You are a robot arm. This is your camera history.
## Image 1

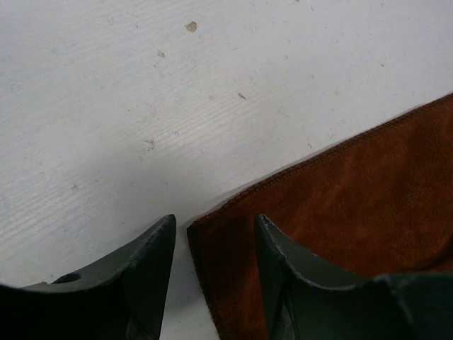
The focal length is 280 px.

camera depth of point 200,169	15.5cm
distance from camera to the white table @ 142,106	14.5cm
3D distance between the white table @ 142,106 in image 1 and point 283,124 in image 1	8.2cm
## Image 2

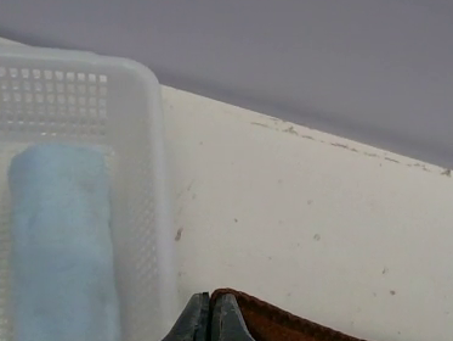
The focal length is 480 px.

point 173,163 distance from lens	55.9cm
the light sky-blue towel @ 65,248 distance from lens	39.6cm
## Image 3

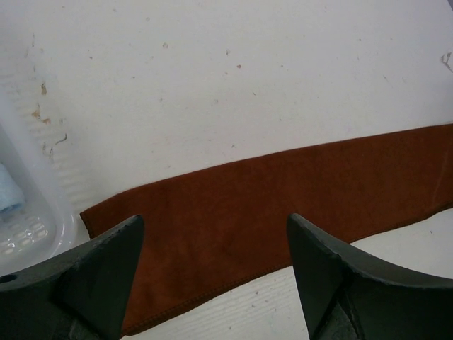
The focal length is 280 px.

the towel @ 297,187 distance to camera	37.3cm
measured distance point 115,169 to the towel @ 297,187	23.3cm
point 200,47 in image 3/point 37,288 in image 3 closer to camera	Point 37,288 in image 3
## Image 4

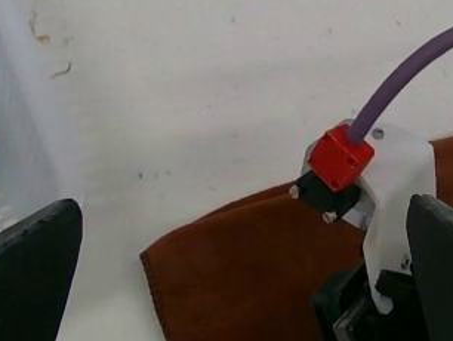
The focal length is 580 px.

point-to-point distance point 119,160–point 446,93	24.9cm
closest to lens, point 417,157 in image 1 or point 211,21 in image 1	Point 211,21 in image 1
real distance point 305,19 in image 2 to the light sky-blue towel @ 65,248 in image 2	33.7cm
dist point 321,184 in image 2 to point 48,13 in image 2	37.6cm
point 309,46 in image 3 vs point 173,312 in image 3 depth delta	15.4cm
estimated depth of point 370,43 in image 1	18.6cm
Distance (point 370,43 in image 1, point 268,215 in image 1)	13.6cm
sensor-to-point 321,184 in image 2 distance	59.2cm
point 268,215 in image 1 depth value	16.5cm
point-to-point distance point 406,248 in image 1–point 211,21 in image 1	19.2cm
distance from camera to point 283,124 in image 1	16.9cm
